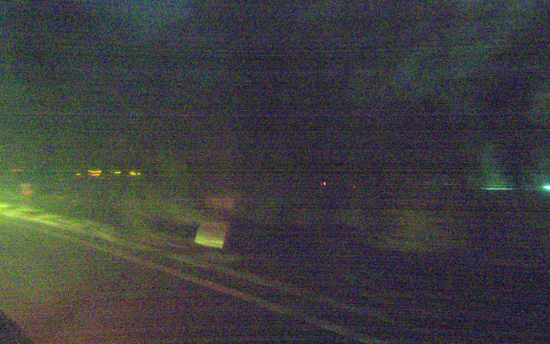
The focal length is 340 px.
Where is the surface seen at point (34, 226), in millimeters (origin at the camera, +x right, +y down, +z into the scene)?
(-5942, 1298, 8494)

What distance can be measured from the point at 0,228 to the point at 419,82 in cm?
1741

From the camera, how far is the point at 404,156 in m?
7.87

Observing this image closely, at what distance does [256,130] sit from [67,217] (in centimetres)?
1109

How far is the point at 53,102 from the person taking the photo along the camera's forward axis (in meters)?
19.3

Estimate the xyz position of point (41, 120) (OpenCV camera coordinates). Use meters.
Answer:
(-12.91, -2.80, 18.81)

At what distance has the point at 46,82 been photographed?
18.5 metres

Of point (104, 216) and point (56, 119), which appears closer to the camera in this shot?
point (104, 216)

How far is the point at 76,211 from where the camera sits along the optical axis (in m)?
12.7

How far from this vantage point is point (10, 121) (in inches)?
755

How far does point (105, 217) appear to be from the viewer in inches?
464

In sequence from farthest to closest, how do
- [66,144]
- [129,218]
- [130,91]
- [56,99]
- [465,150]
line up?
1. [130,91]
2. [66,144]
3. [56,99]
4. [129,218]
5. [465,150]

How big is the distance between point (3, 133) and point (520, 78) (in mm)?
27273

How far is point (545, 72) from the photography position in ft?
46.5

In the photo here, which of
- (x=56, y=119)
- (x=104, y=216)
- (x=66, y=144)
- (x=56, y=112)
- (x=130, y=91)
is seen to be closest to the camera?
(x=104, y=216)

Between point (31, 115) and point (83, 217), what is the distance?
548 inches

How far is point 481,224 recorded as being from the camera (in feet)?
25.6

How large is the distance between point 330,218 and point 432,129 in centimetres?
693

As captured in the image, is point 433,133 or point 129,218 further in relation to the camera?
point 129,218

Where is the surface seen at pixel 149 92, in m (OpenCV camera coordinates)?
(-10.42, -6.40, 28.05)

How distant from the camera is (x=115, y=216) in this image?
12.9 meters

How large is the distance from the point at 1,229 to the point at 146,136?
6.88 meters

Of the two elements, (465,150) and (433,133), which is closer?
(465,150)
